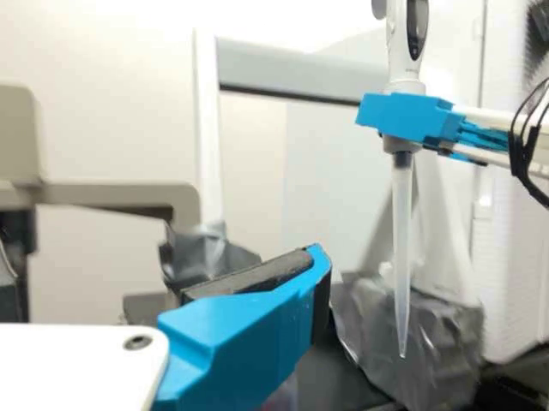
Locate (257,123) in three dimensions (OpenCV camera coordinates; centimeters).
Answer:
(-4.6, -22.8, 103.4)

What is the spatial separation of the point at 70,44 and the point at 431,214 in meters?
0.81

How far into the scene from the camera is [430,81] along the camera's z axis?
492 mm

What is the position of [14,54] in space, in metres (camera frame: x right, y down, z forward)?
(-0.541, -0.316, 0.784)

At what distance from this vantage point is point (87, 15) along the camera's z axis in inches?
32.56

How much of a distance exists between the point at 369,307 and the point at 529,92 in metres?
0.32

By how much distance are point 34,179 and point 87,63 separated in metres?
0.68

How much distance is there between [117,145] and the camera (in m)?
0.86

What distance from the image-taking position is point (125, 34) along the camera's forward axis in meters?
0.86

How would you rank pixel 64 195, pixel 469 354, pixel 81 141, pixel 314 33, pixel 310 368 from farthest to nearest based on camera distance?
pixel 314 33, pixel 81 141, pixel 310 368, pixel 469 354, pixel 64 195

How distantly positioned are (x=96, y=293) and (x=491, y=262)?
0.85 m

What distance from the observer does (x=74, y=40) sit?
82.0cm

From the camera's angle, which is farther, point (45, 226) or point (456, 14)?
point (45, 226)

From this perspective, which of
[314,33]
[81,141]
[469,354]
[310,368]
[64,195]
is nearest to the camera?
[64,195]

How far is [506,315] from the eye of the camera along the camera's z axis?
1.435ft

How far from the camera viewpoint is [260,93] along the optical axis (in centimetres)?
38.9

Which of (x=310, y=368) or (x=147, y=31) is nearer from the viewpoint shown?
(x=310, y=368)

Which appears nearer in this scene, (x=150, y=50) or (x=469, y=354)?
(x=469, y=354)

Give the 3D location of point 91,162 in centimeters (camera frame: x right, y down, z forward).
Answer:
(-41.1, -9.8, 84.7)

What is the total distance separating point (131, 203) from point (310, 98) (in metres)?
0.22

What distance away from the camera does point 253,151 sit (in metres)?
1.04

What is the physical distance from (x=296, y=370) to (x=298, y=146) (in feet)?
1.26

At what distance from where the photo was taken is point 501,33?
0.43 m
